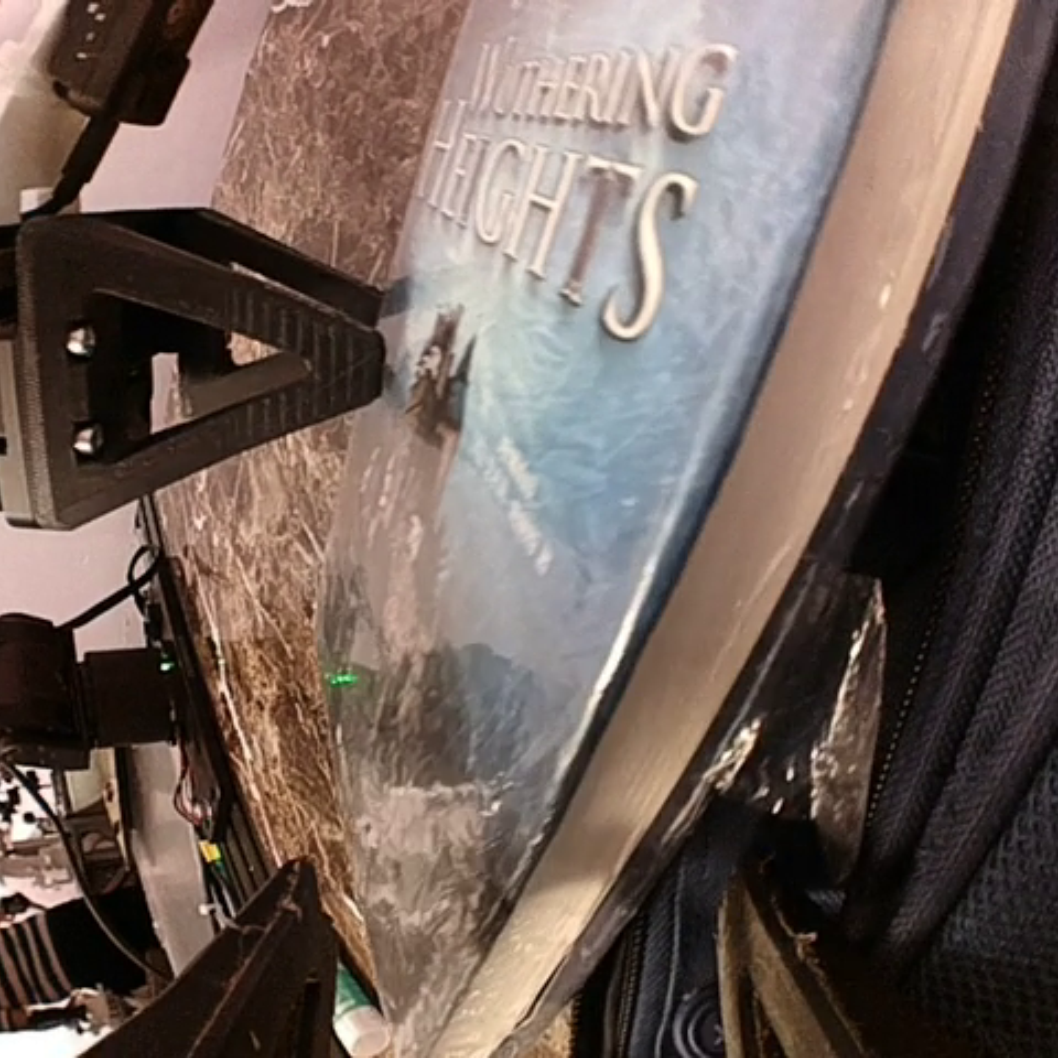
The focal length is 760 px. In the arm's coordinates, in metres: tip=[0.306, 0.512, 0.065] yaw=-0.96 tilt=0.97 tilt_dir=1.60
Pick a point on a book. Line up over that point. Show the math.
Book: at (682, 203)
Where the gripper would land: (529, 912)
Error right in the image ≈ 0.031 m
Error up in the image ≈ 0.083 m
Image right, in the arm's axes = (cos(yaw), sin(yaw)) = (cos(-0.96), sin(-0.96)) = (0.574, -0.819)
Image up, in the arm's axes = (-sin(yaw), cos(yaw)) = (0.819, 0.574)
Move = error right · image right + error up · image up = 0.031 · (0.574, -0.819) + 0.083 · (0.819, 0.574) = (0.086, 0.022) m
New position = tip + move = (0.306, 0.512) + (0.086, 0.022) = (0.392, 0.534) m
Distance to move = √(0.086² + 0.022²) = 0.089 m
Lined up to begin with (within 0.02 m)? 0.089 ≥ 0.02, so no
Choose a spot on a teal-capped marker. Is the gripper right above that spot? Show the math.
Teal-capped marker: at (362, 1030)
Where the gripper would land: (529, 912)
Error right in the image ≈ -0.155 m
Error up in the image ≈ -0.134 m
Image right, in the arm's axes = (cos(yaw), sin(yaw)) = (cos(-0.96), sin(-0.96)) = (0.574, -0.819)
Image up, in the arm's axes = (-sin(yaw), cos(yaw)) = (0.819, 0.574)
Move = error right · image right + error up · image up = -0.155 · (0.574, -0.819) + (-0.134) · (0.819, 0.574) = (-0.199, 0.050) m
New position = tip + move = (0.306, 0.512) + (-0.199, 0.050) = (0.107, 0.562) m
Distance to move = √((-0.199)² + 0.050²) = 0.205 m
Lined up (within 0.02 m)? 0.205 ≥ 0.02, so no
